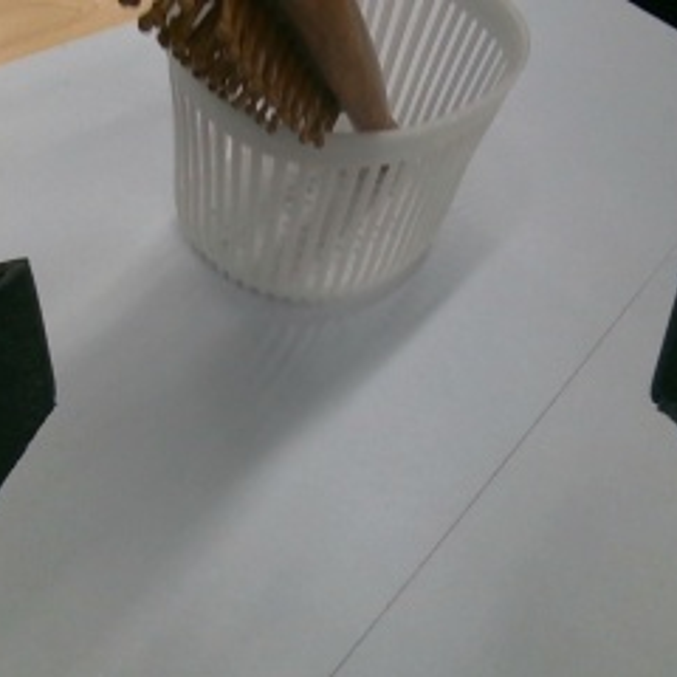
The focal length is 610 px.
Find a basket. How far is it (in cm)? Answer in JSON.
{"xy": [311, 218], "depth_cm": 20.7}
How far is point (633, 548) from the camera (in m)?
0.223
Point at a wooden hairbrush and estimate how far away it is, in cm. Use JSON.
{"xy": [280, 52], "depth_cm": 15.1}
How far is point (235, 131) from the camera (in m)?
0.183
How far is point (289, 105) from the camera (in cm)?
15.7
